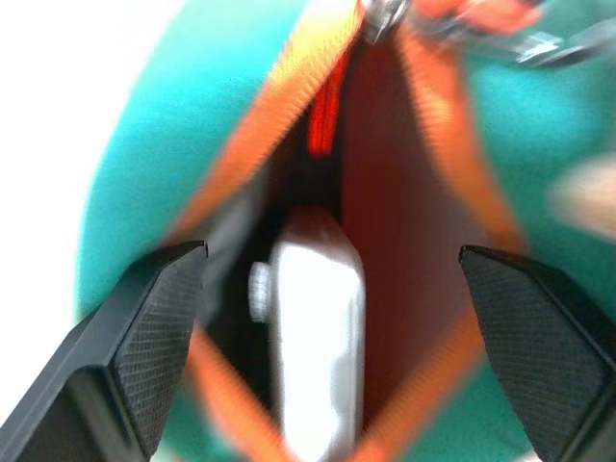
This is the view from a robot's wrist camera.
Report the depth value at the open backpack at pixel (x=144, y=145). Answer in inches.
3

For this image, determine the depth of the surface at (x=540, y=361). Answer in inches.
3

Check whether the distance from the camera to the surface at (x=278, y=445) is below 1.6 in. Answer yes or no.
no

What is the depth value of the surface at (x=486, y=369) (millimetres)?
88

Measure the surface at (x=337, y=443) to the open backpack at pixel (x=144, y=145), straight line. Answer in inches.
3

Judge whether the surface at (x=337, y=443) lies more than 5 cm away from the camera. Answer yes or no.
yes

